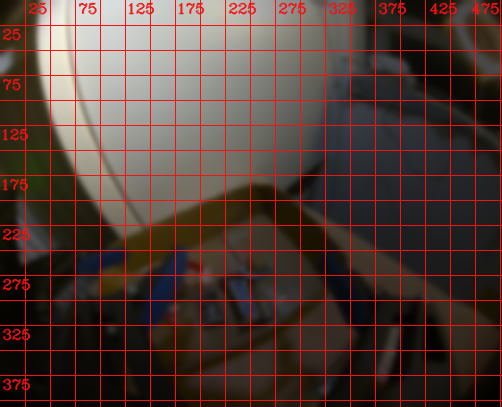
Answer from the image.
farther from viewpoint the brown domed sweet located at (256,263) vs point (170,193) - Point (170,193).
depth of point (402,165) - 45.8 centimetres.
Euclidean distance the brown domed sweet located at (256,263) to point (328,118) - 51.1 centimetres.
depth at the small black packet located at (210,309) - 19.4 centimetres.
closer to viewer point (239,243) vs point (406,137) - Point (239,243).
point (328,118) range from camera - 53.4 centimetres.
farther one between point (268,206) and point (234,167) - Point (234,167).
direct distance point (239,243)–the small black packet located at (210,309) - 10.2 centimetres.
